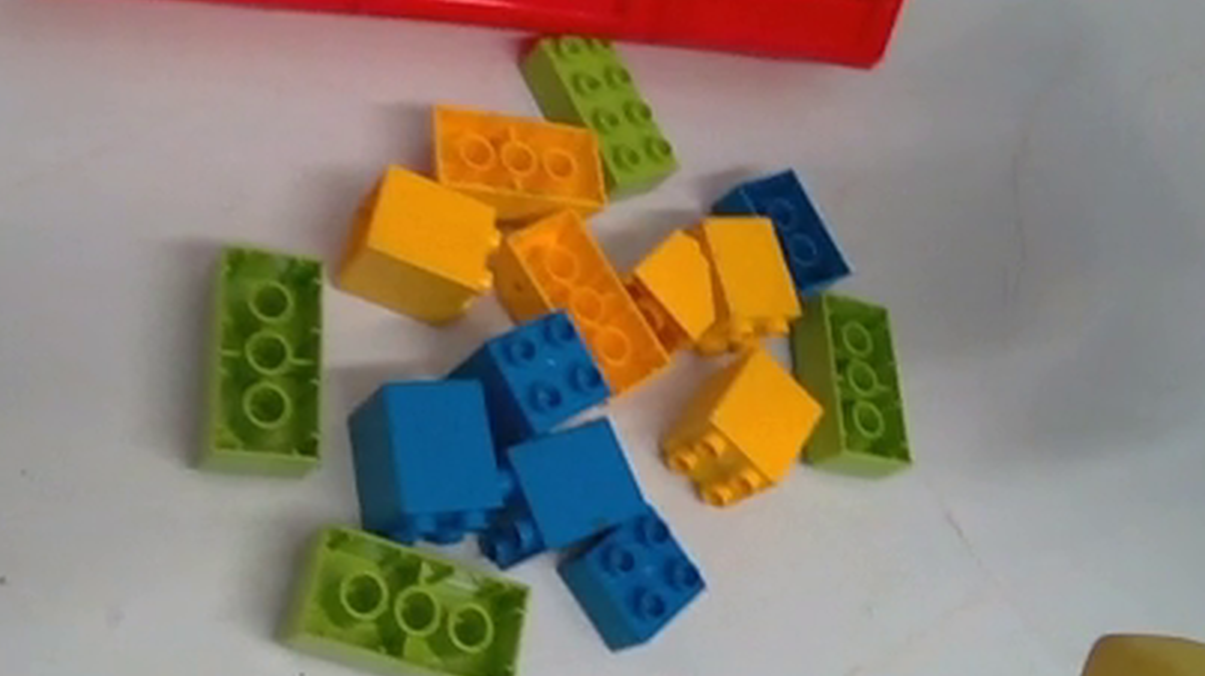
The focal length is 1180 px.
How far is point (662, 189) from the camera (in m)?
0.454
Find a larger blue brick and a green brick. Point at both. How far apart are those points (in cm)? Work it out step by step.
Larger blue brick: at (417, 432), depth ≈ 33.1 cm
Green brick: at (384, 608), depth ≈ 32.0 cm
Offset across the image ≈ 4.7 cm
Depth offset = 33.1 - 32.0 = 1.1 cm
Total distance = √(offset across the image² + depth offset²) = √(4.7² + 1.1²) = 4.8 cm
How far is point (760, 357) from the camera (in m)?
0.397
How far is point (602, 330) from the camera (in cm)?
38.8
